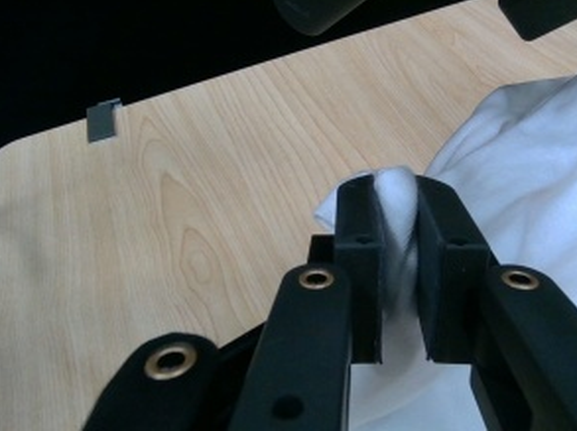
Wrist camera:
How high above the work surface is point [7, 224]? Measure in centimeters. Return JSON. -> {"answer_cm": 0.0}
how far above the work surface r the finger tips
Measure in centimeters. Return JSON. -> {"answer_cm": 13.7}
